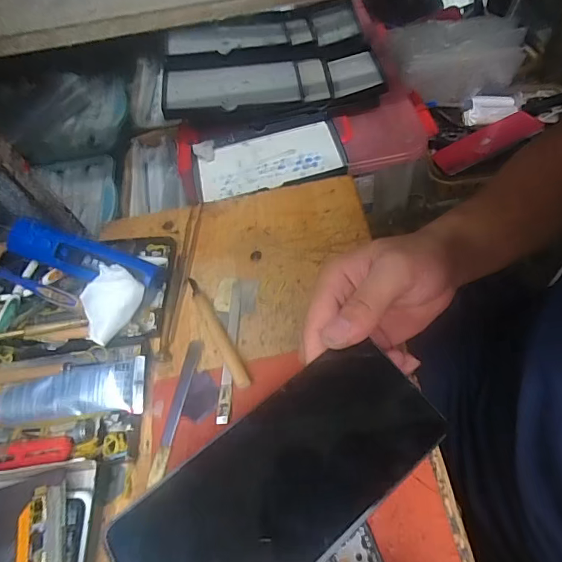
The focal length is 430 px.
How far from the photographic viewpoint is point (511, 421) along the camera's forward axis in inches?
16.57

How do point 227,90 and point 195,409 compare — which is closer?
point 195,409

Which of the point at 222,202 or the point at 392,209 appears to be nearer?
the point at 222,202

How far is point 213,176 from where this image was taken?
0.520m

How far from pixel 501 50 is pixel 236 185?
1.345ft

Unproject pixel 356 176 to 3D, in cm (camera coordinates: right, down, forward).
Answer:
(9.7, -13.4, 52.3)

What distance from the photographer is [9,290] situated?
16.84 inches

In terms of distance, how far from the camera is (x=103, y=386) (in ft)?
1.181

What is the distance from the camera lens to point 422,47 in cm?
55.7

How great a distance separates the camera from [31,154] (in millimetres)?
661

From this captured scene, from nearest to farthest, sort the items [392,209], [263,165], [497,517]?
[497,517] < [263,165] < [392,209]

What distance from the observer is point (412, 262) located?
252 millimetres

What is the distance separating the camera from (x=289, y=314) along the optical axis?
0.393 m

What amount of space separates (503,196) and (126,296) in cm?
32.1

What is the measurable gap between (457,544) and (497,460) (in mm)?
156

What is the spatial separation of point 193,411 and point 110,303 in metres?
0.114

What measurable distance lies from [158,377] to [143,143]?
0.417 meters

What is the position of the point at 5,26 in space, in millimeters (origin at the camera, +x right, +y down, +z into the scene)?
(-186, -175, 295)

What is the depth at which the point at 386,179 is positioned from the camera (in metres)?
0.568

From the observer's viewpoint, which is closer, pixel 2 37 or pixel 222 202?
pixel 2 37

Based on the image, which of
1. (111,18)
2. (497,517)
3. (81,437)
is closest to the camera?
(111,18)

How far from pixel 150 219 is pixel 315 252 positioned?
7.32 inches

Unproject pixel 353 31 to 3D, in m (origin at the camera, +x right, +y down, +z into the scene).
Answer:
(0.102, -0.349, 0.557)
